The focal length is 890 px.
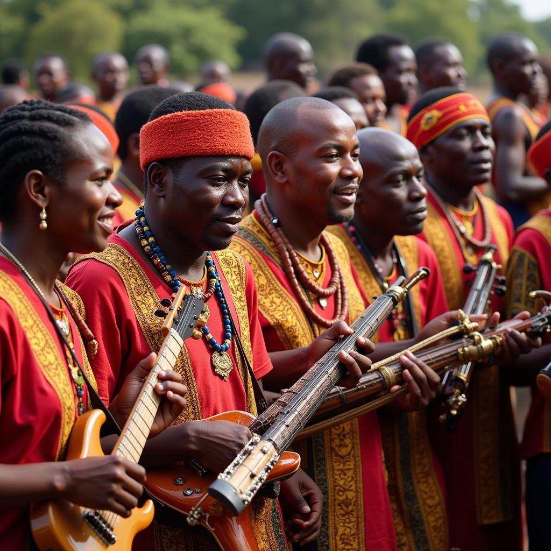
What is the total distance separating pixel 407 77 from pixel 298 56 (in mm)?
1426

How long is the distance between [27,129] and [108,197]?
1.62 ft

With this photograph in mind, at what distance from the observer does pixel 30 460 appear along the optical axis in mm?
2732

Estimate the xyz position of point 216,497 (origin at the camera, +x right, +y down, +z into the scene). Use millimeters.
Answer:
(-183, 692, 2775)

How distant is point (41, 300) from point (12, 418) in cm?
39

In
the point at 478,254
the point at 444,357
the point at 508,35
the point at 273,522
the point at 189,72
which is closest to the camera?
the point at 273,522

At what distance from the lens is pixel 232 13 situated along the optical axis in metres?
79.9

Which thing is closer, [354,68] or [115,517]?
[115,517]

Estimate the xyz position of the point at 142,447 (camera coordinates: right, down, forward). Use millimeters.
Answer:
(-442, 575, 2973)

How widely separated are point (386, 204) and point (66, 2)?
2465 inches

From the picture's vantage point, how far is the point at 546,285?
4836 mm

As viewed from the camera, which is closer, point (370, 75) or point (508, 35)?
point (370, 75)

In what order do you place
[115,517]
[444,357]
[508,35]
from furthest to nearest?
[508,35]
[444,357]
[115,517]

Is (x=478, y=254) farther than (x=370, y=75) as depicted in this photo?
No

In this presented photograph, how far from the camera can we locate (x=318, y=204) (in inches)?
168

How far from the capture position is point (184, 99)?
137 inches

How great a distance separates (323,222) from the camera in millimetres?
4324

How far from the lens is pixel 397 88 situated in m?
8.61

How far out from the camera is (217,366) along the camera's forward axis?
346cm

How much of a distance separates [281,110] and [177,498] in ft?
6.89

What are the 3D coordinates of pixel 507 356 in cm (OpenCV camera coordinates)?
(117, 41, 450)

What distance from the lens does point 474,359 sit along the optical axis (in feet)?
14.1

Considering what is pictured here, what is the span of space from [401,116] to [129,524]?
23.3 ft
